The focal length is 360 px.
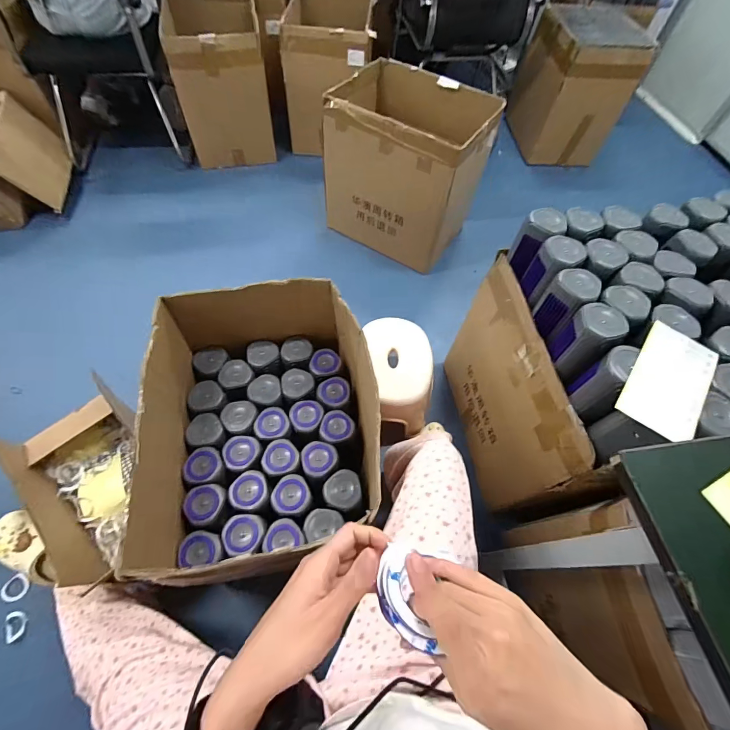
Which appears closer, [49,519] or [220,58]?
[49,519]

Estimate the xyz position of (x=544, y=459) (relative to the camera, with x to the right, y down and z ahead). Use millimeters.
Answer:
(374, 196, 756)

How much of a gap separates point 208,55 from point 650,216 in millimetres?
1679

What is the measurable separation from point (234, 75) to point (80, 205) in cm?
87.3

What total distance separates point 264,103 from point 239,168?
309 mm

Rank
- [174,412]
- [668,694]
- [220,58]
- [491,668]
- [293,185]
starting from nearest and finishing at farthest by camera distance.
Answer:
[491,668] → [668,694] → [174,412] → [220,58] → [293,185]

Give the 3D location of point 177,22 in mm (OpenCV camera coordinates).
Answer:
(-820, -1495, 1588)

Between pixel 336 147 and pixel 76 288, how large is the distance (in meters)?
1.368

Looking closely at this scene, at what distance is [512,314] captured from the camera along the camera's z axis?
0.827m

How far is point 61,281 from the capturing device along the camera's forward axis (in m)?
1.638

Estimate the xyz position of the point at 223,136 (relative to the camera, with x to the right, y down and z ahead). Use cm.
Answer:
(-65.9, -106.1, 168.8)

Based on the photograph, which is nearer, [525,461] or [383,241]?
[525,461]

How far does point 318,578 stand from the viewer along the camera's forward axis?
0.881 feet

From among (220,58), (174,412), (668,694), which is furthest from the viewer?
(220,58)

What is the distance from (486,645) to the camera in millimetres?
212

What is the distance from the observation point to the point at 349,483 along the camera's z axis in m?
0.759

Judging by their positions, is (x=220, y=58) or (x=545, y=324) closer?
(x=545, y=324)

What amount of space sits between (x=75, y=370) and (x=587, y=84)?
9.099 feet

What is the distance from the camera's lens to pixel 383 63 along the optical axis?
1322 millimetres

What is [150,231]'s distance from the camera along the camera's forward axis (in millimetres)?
1761

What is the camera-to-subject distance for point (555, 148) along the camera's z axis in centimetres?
190.1

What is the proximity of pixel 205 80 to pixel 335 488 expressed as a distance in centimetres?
173.0

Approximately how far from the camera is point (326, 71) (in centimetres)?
160.7
